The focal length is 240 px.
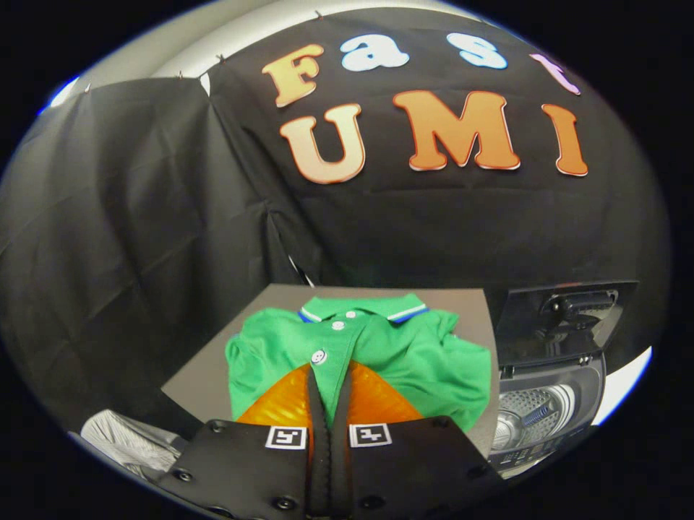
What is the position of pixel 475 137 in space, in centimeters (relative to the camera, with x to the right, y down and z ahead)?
(42.1, -45.4, 58.2)

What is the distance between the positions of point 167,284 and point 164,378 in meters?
0.432

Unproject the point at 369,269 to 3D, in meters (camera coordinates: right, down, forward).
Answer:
(0.099, 0.048, 1.019)

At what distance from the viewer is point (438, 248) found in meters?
0.846

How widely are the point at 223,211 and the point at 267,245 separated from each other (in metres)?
0.283

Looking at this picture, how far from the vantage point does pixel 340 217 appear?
3.067 feet

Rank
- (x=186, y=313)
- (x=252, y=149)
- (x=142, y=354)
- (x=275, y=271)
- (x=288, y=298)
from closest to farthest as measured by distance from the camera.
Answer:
(x=288, y=298) < (x=142, y=354) < (x=186, y=313) < (x=252, y=149) < (x=275, y=271)

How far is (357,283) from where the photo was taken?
1.083m

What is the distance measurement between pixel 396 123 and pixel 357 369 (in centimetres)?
81.8

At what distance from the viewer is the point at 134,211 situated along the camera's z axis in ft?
1.732

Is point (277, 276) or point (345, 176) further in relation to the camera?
point (277, 276)

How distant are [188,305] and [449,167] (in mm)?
1077

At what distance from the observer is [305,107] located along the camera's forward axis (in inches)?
28.37

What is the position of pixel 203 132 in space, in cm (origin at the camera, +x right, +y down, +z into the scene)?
(-57.0, -61.5, 70.2)

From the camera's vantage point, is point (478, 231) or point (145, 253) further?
point (478, 231)

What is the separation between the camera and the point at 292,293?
0.461 meters

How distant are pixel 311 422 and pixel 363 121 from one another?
34.86 inches

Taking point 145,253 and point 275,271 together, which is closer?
point 145,253

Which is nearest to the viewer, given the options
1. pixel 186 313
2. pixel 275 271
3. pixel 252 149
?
pixel 186 313

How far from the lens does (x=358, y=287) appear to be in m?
1.091

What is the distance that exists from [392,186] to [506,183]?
1.348 ft

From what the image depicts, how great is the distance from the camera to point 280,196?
99.6 centimetres

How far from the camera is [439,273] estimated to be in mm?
893
